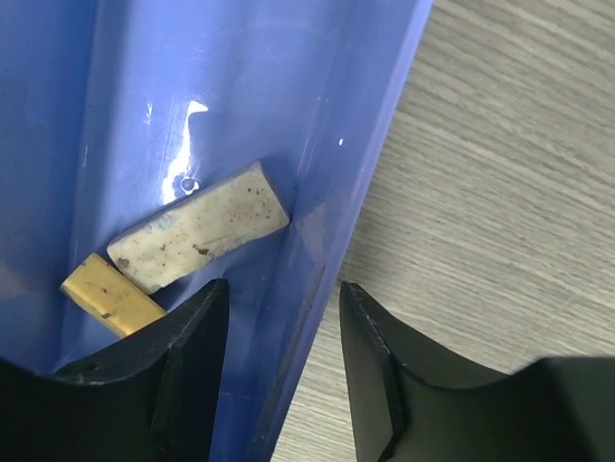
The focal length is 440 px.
Say which is more distant from the camera: pixel (x=329, y=82) or pixel (x=166, y=322). Answer in JSON.
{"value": "pixel (x=329, y=82)"}
How far is pixel (x=167, y=284) away from pixel (x=347, y=225), in centimeters? Answer in JSON.
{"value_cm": 8.9}
Compute the depth of pixel (x=563, y=187) in camera coordinates. Give it in centimeters. Answer in JSON.
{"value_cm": 14.7}
distance camera pixel (x=347, y=225)
Give it in centimeters. Answer in JSON.
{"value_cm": 8.9}
please estimate depth for pixel (x=72, y=254)
Give it in centimeters. Answer in JSON.
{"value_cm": 15.0}
What depth would a depth sensor at the camera report for pixel (x=75, y=210), in centimeters? Answer in JSON.
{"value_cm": 14.5}
How much distance lies between pixel (x=166, y=322) and pixel (x=563, y=187), point to point, in centimeters? Answer in JSON.
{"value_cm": 13.1}
